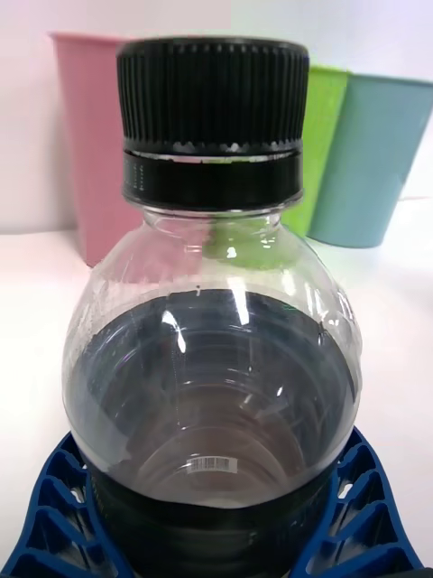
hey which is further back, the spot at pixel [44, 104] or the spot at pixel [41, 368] the spot at pixel [44, 104]
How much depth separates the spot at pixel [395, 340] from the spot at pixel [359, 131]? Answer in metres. ~0.112 m
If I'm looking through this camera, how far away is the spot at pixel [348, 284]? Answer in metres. ~0.429 m
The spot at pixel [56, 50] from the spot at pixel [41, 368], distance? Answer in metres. ~0.269 m
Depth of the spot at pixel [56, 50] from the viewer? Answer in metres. ~0.302 m
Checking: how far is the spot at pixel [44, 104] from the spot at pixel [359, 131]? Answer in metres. ~0.386 m
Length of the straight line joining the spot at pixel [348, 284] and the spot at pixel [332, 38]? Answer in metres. ~0.374 m
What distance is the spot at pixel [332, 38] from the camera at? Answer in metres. ~0.516 m
